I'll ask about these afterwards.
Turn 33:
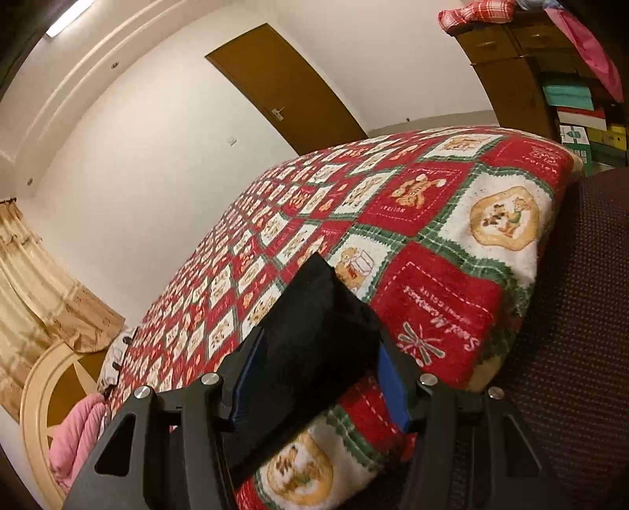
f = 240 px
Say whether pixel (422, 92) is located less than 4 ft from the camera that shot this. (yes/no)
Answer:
no
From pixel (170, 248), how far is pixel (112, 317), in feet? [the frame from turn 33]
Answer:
It's about 3.1 ft.
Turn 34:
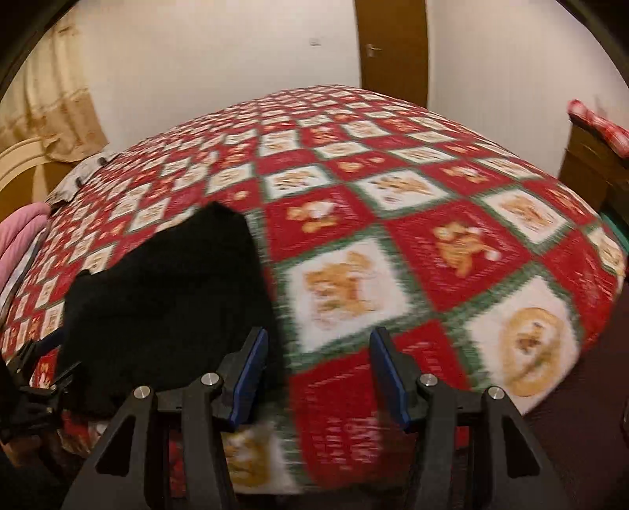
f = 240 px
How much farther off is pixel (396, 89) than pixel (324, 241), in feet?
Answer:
5.9 ft farther.
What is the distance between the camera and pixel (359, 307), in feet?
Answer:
0.5 ft from the camera.
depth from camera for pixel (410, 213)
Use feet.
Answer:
It's about 0.6 ft away.
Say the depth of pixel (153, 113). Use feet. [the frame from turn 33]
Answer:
The depth is 5.4 ft.
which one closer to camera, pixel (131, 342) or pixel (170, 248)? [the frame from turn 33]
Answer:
Going with pixel (131, 342).
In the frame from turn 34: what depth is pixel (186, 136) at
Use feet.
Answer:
2.4 ft or so.
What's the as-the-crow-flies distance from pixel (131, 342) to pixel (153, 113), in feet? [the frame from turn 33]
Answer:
Just about 7.1 ft.
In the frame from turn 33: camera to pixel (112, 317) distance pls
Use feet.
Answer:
The depth is 5.0 ft.
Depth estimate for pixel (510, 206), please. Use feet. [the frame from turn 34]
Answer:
The depth is 0.5 ft.
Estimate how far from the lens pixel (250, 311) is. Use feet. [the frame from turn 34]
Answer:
About 0.5 ft.
